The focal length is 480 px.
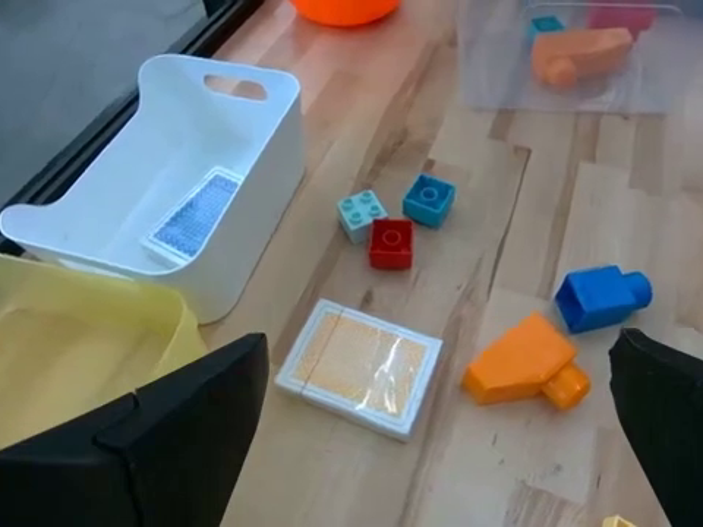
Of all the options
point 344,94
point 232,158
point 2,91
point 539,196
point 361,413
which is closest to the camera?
point 361,413

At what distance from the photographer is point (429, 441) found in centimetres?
29.2

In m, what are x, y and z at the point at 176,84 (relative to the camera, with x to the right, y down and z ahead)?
(-0.145, -0.150, 0.410)

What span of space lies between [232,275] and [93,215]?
12.7 cm

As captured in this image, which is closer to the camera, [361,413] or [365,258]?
[361,413]

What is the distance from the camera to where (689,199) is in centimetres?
37.7

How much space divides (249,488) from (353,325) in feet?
0.382

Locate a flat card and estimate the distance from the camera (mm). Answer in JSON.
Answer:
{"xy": [359, 365], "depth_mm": 304}

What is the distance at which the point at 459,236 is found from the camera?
0.376 metres

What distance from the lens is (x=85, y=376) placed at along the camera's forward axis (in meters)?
0.335

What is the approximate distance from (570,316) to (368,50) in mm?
368

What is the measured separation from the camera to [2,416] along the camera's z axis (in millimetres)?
325

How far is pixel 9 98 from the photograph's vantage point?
6.299ft

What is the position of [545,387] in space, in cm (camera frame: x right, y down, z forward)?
(12.1, 7.7, 28.5)

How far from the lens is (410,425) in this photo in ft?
0.922

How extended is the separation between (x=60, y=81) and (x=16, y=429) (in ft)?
6.560

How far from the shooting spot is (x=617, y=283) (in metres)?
0.306

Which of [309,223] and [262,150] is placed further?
[309,223]
